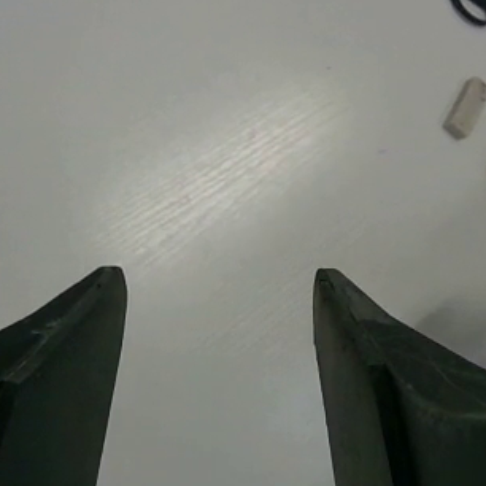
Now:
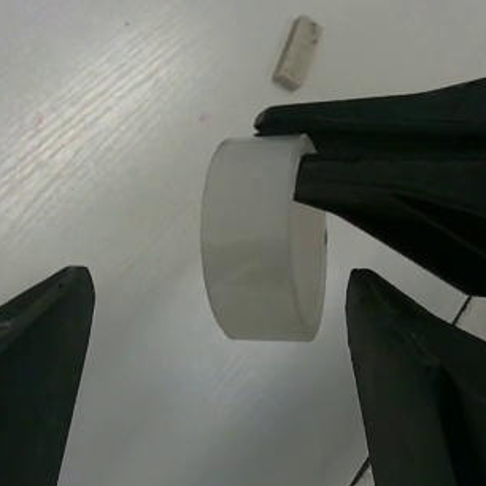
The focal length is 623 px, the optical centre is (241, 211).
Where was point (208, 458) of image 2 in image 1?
hidden
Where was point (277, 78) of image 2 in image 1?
[446, 126]
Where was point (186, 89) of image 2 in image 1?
[369, 126]
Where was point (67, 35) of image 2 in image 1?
[280, 73]
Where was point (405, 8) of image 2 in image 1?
out of view
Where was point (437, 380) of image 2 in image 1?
on the gripper
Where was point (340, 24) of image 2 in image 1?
out of view
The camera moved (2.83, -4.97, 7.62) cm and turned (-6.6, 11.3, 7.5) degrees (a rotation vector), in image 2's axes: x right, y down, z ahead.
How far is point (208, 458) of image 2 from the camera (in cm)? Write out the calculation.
Same point in image 1: hidden, so can't triangulate
Estimated depth ≈ 40.0 cm
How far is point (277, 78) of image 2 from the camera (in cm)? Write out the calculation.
Same point in image 1: (446, 126)
Lens distortion: small
With the camera's turn undone = (446, 126) rotated by (6.6, -11.3, -7.5) degrees = (303, 39)
Shift in y = 39 − 78 = -39 px
Pixels from centre = 39 − 211 = -172 px
Depth = (focal length × move down − pixels from centre × move ahead) / shift = (623 × (-4.97) − (-172) × 7.62) / (-39) = (-3096.31 − (-1310.64)) / (-39) = -1785.67 / (-39) = 45.8 cm
